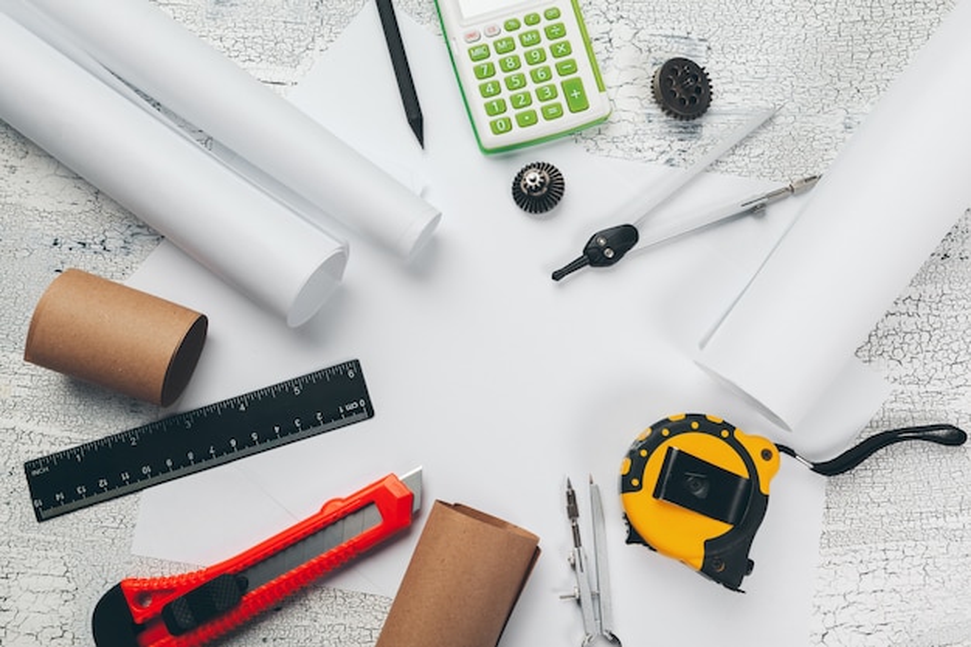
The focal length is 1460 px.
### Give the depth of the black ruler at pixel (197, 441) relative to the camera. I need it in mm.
641 mm

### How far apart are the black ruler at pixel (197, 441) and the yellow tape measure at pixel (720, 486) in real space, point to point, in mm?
228 mm

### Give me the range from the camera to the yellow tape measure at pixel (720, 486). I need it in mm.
615 mm

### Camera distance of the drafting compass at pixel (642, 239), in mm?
646 mm

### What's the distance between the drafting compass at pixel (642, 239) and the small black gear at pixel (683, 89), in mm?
70 mm

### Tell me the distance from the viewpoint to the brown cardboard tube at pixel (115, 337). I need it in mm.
615 mm

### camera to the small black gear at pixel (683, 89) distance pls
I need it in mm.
648 mm

